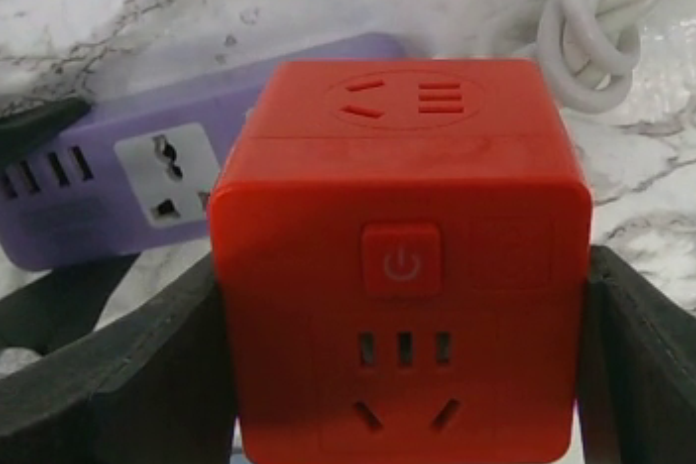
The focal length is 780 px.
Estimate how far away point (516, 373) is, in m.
0.13
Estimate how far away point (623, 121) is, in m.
0.27
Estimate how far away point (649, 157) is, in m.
0.27
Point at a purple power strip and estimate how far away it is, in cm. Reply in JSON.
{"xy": [80, 201], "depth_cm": 27.0}
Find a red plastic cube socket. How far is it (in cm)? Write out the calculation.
Location: (401, 205)
Endpoints: (217, 265), (587, 265)
Apparent size = 587 - 217 = 370 px
Physical size ≈ 5.7 cm
Depth = focal length × physical size / apparent size = 780 × 5.7 / 370 = 12.0 cm
